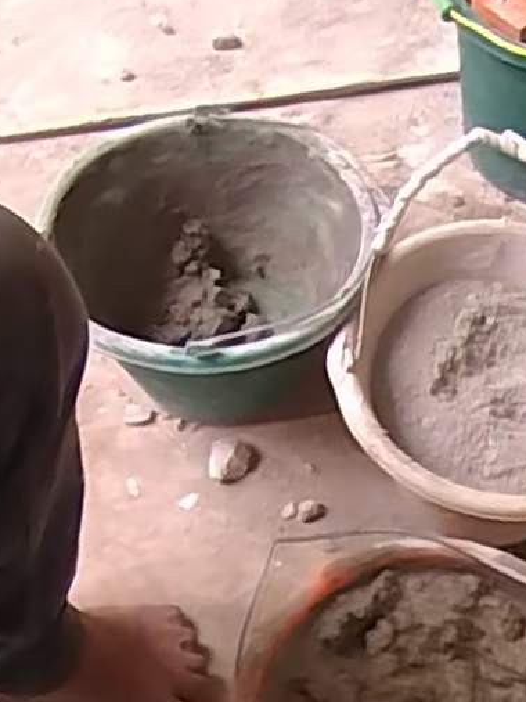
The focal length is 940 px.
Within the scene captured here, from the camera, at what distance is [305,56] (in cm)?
114.5

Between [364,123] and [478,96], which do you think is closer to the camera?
[478,96]

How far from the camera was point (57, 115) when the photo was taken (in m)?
1.108

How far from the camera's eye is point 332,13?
1.190 meters

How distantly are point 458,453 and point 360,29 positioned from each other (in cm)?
66.8

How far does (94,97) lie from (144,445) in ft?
1.566

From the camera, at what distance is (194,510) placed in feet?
2.681

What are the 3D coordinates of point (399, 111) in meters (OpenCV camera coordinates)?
(0.164, -0.287, 1.120)

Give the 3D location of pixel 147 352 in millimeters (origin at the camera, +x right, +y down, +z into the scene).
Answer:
(-84, 1, 696)

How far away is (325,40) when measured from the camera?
1.155m

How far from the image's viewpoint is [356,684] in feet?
1.900

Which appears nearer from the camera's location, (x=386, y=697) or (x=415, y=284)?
(x=386, y=697)

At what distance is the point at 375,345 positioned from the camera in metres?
0.747

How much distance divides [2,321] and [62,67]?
2.814ft

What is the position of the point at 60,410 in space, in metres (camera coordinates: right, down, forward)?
(-0.089, 0.026, 0.421)

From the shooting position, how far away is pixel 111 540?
31.49 inches

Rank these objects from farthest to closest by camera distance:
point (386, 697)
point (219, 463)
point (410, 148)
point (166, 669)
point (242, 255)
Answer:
point (410, 148), point (242, 255), point (219, 463), point (166, 669), point (386, 697)

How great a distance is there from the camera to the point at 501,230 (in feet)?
2.514

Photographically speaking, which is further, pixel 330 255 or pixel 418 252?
pixel 330 255

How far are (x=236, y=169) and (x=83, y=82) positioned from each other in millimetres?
360

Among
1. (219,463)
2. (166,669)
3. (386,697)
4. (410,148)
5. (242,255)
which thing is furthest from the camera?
(410,148)

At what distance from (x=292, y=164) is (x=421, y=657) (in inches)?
17.34

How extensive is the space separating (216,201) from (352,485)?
290 millimetres
